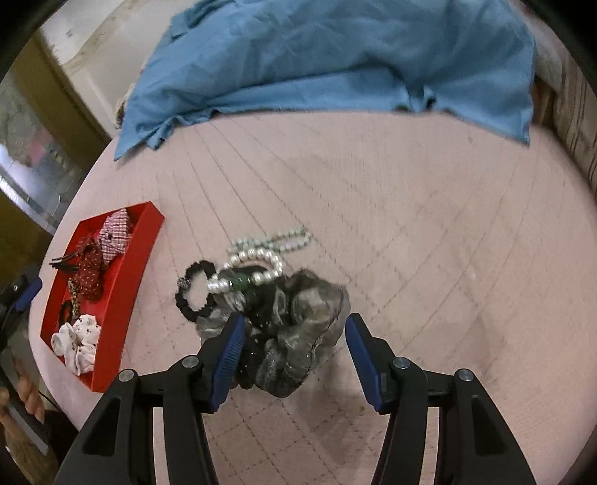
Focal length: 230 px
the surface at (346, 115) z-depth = 292 millimeters.
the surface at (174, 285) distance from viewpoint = 215 millimeters.
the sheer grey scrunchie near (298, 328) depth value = 129 millimeters.
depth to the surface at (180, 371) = 67 millimeters.
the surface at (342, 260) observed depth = 190 millimeters.
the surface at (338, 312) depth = 135 millimeters.
